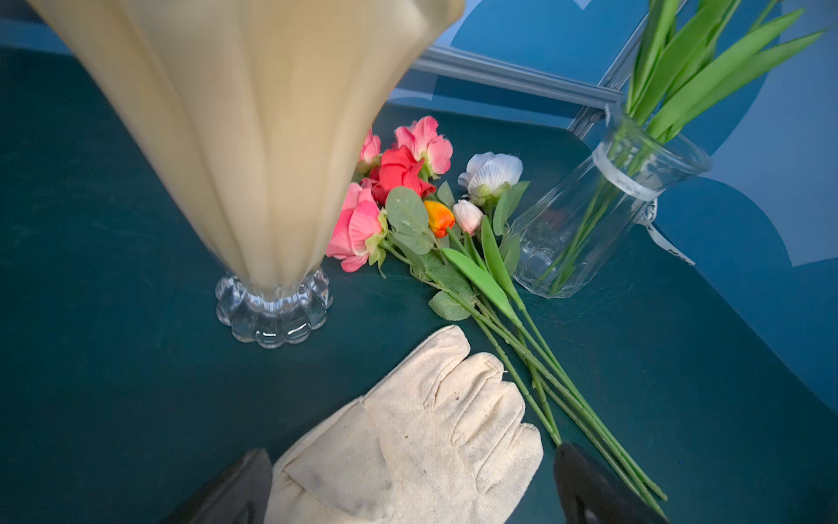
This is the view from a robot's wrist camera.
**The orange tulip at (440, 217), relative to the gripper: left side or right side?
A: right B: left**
A

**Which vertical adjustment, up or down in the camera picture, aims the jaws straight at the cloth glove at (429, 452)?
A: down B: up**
A

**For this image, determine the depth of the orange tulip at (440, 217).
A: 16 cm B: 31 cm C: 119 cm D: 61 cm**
B

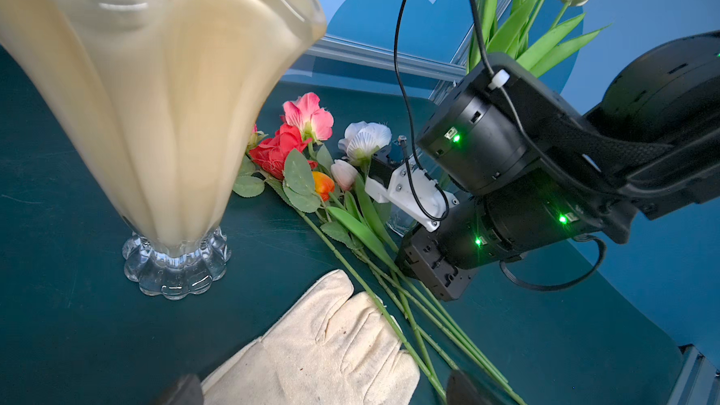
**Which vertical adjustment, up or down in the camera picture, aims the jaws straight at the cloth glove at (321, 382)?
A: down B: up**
A

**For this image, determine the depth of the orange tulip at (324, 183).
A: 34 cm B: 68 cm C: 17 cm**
A

